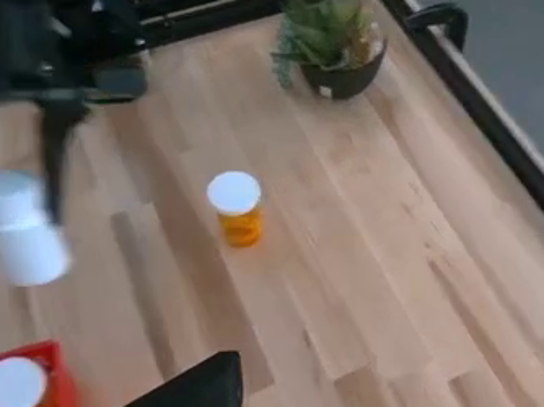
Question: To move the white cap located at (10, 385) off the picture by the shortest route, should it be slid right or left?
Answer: Left.

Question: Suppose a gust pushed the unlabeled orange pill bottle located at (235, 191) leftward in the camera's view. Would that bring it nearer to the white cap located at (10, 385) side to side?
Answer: Yes.

